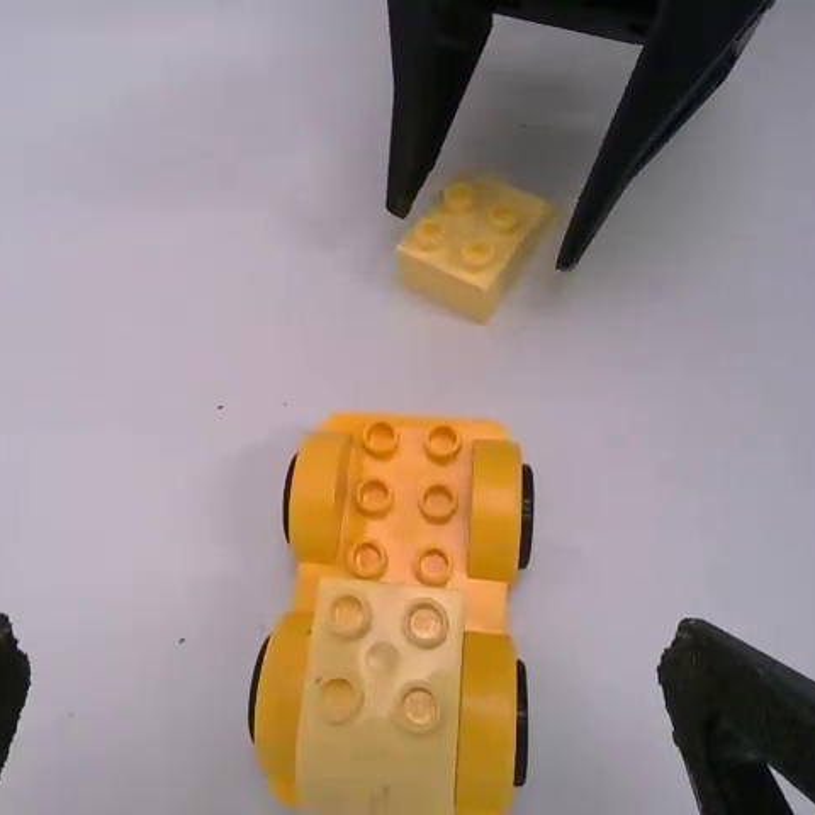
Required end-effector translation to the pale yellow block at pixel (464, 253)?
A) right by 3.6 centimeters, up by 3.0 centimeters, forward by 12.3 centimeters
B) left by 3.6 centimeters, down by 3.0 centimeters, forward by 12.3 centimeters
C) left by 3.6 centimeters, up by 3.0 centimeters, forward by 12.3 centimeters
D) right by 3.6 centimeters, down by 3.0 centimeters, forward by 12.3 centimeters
A
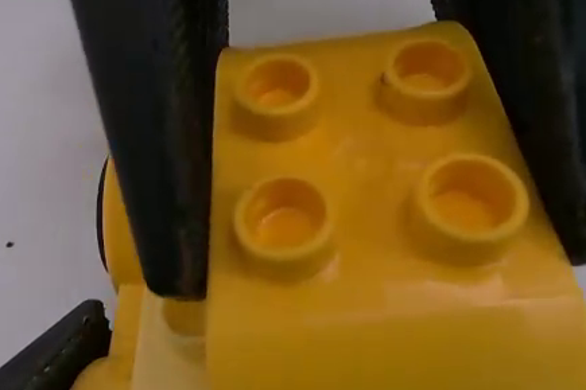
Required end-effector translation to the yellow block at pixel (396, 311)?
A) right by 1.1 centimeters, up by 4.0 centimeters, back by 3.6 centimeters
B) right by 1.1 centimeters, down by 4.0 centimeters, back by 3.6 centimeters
A
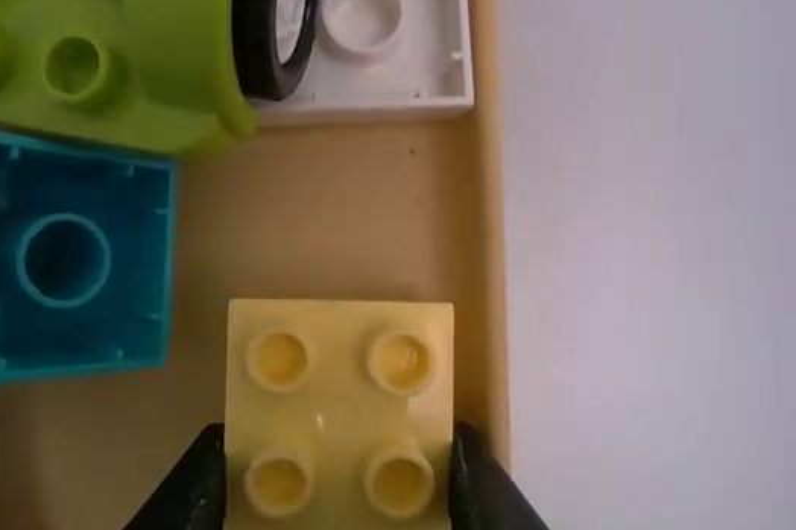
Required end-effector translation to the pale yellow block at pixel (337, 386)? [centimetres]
right by 0.2 centimeters, up by 1.9 centimeters, back by 0.5 centimeters
